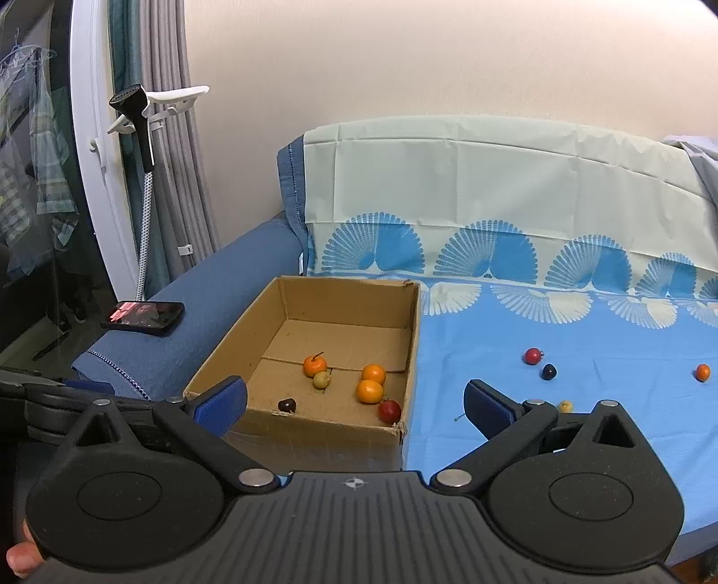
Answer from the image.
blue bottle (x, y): can't see any blue bottle
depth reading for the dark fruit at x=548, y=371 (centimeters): 52.2
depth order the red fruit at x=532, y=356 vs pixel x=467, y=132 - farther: pixel x=467, y=132
